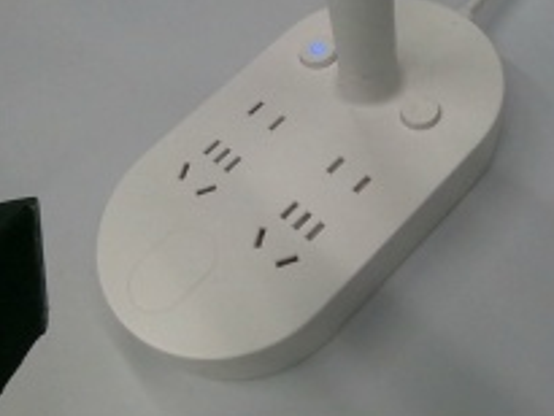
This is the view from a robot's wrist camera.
Input: Determine whether the point at (x=544, y=85) or the point at (x=379, y=171) is closer to the camera. Reply in plain English.
Output: The nearer to the camera, of the point at (x=544, y=85) and the point at (x=379, y=171), is the point at (x=379, y=171).
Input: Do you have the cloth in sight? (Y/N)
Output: N
Input: Locate the lit blue button and estimate the distance from the camera (mm).
Output: (x=317, y=52), 241 millimetres
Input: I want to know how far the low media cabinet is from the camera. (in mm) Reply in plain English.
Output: I can't find the low media cabinet in this picture.
Input: Estimate depth: the point at (x=166, y=320). (in mm) Reply in plain English.
Output: The scene depth at the point at (x=166, y=320) is 201 millimetres.
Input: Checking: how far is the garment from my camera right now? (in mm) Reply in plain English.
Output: The camera can't see the garment from here.
